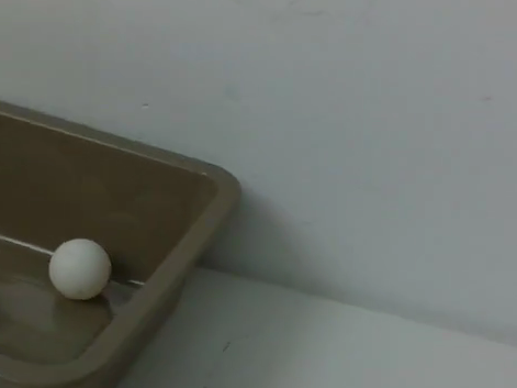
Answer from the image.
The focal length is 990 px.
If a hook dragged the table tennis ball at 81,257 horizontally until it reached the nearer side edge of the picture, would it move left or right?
left
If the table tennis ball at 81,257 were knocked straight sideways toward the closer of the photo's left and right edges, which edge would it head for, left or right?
left
